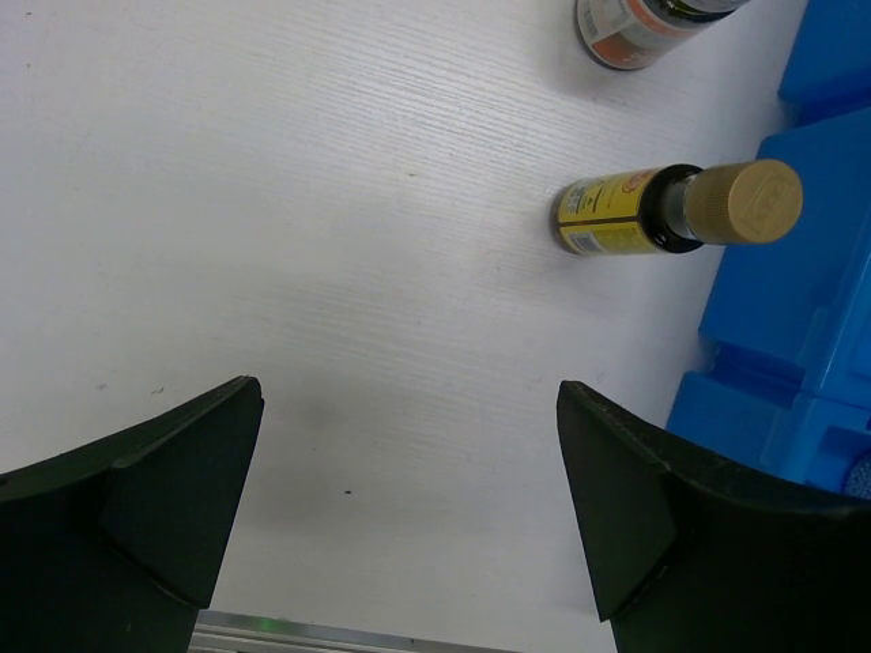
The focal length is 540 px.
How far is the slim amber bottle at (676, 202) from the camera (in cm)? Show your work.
True span ≈ 3.5 cm
Edges: (674, 166), (679, 252)
Span in pixels = √((679 − 674)² + (252 − 166)²) = 86 px
Depth = focal length × true span / span in pixels = 540 × 3.5 / 86 = 22.0 cm
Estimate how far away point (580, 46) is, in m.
0.307
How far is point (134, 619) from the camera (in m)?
0.088
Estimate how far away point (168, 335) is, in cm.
31.0
